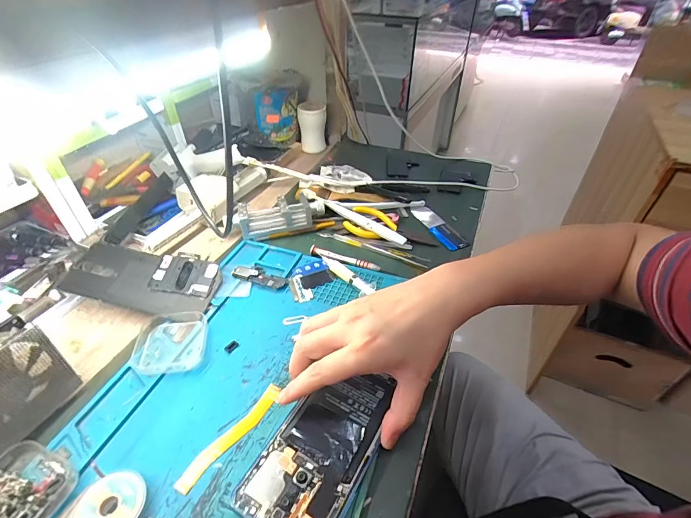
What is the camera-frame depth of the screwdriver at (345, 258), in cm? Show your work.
Opposite edges: (310, 249), (380, 270)
Real size across the view ≈ 9.3 cm
Size in the image = √((380 - 310)² + (270 - 249)²) = 73 px
Focal length ≈ 360 px
Distance = focal length · real size / size in the image = 360 · 9.3 / 73 = 45.9 cm
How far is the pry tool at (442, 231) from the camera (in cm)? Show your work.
Opposite edges: (416, 207), (462, 249)
Real size across the view ≈ 8.9 cm
Size in the image = √((462 - 416)² + (249 - 207)²) = 62 px
Distance = focal length · real size / size in the image = 360 · 8.9 / 62 = 51.7 cm
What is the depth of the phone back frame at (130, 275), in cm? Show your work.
Opposite edges: (67, 271), (216, 292)
Real size across the view ≈ 17.1 cm
Size in the image = √((216 - 67)² + (292 - 271)²) = 150 px
Distance = focal length · real size / size in the image = 360 · 17.1 / 150 = 41.0 cm
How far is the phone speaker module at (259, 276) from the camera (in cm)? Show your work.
Opposite edges: (233, 269), (286, 285)
Real size across the view ≈ 6.7 cm
Size in the image = √((286 - 233)² + (285 - 269)²) = 55 px
Distance = focal length · real size / size in the image = 360 · 6.7 / 55 = 43.9 cm
